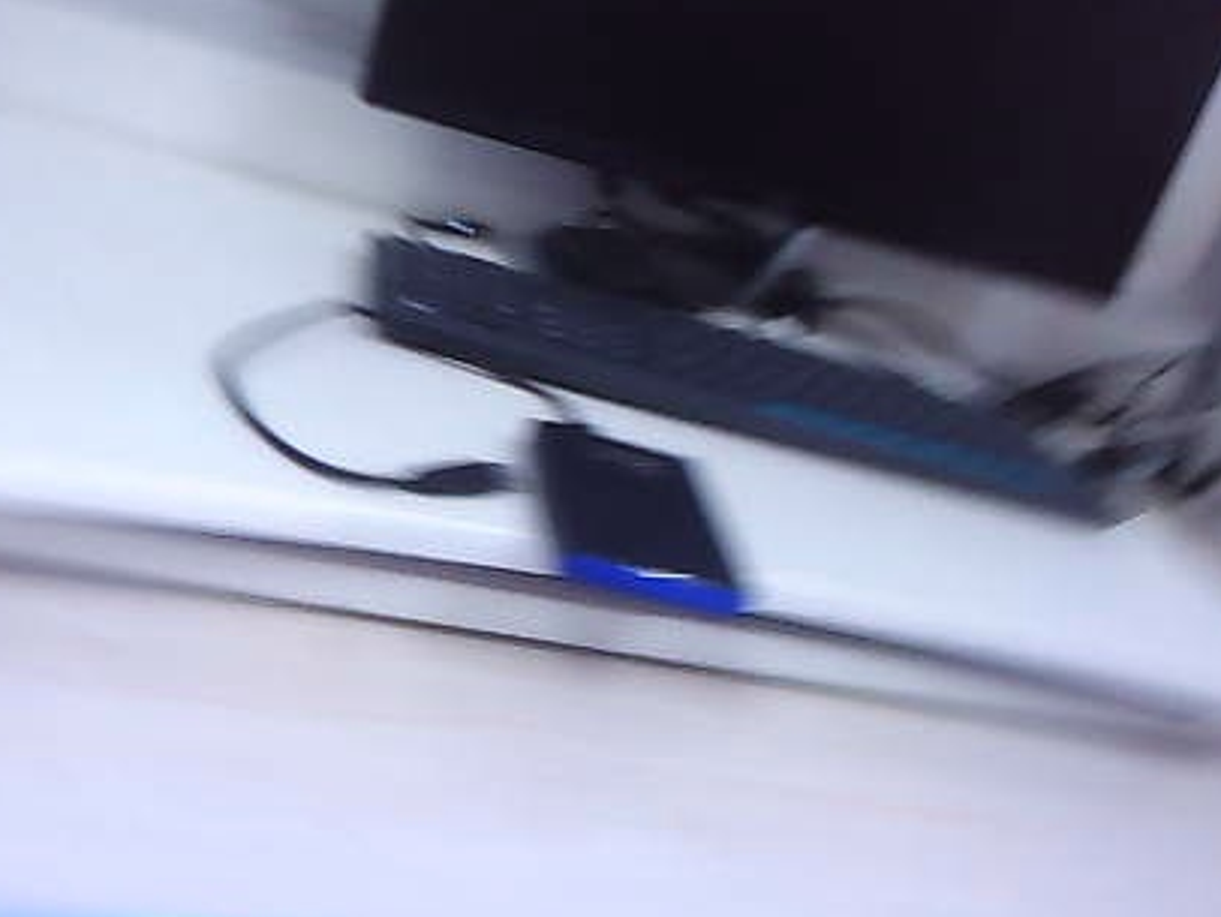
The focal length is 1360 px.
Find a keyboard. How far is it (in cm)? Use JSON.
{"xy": [461, 308], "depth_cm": 69.1}
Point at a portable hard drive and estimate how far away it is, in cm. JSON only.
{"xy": [621, 503], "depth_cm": 54.9}
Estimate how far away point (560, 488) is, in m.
0.54
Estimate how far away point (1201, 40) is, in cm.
87.8
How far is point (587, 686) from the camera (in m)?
0.55
